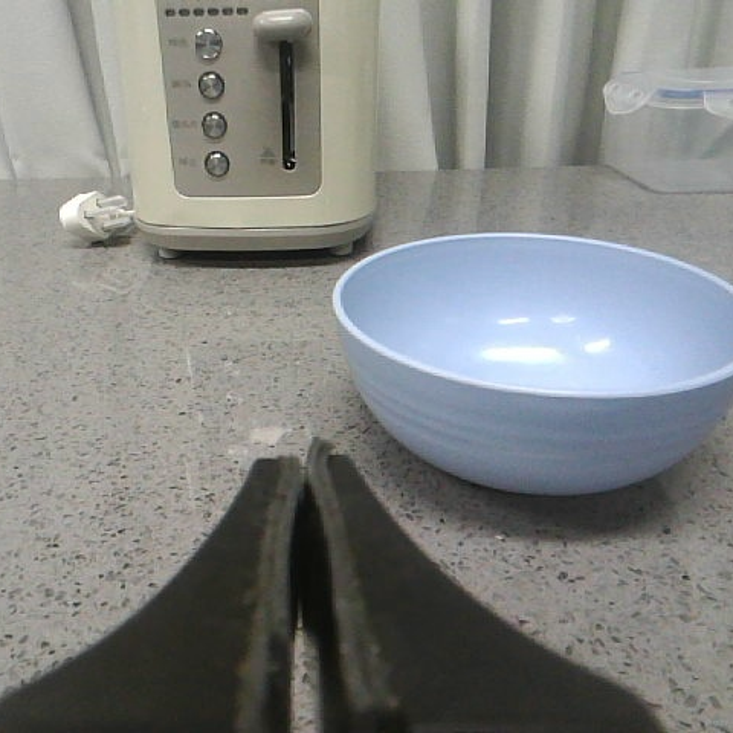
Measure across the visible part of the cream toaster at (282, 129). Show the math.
Physical span ≈ 13.8 cm
Edges: (127, 129), (374, 129)
Apparent span = 374 − 127 = 247 px
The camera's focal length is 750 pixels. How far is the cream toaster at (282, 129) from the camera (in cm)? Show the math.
Depth = focal length × physical span / apparent span = 750 × 13.8 / 247 = 41.9 cm
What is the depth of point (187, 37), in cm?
38.7
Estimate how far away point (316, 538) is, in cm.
9.9
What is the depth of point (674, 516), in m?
0.23
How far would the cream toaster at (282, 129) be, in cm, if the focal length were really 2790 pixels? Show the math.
Depth = focal length × physical span / apparent span = 2790 × 13.8 / 247 = 155.9 cm
